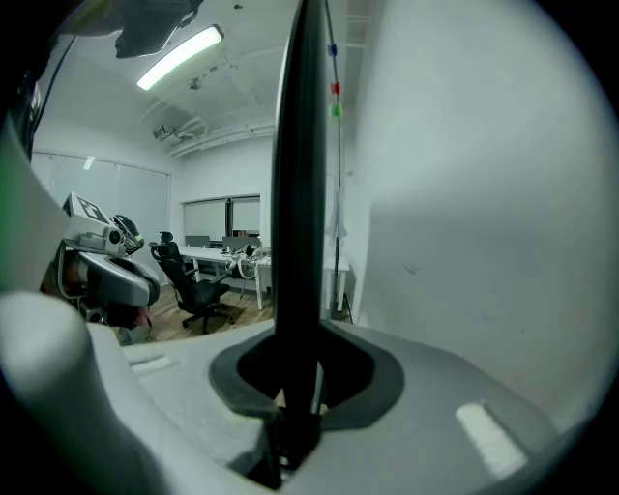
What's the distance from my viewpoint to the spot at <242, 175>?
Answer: approximately 253.3 centimetres
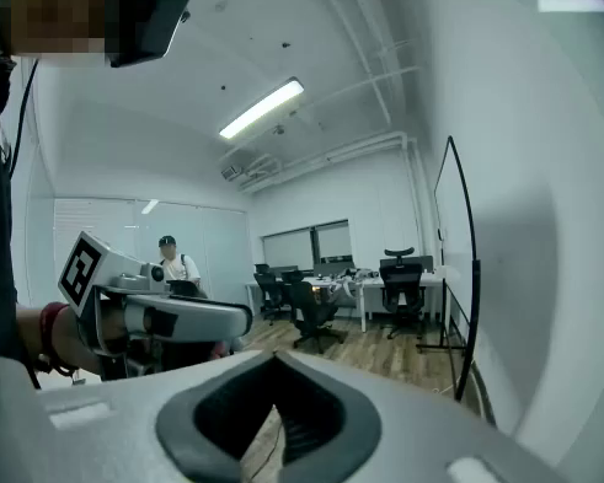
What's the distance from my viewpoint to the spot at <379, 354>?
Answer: approximately 161.8 centimetres
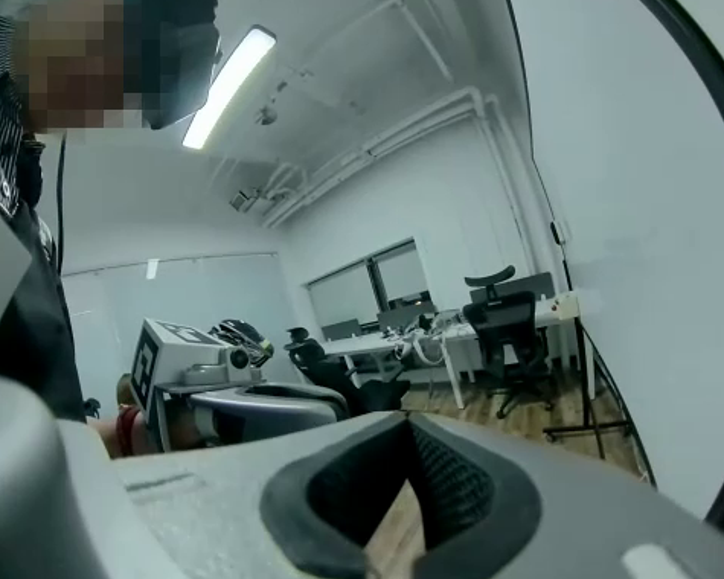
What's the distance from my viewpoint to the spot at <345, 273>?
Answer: approximately 360.3 centimetres
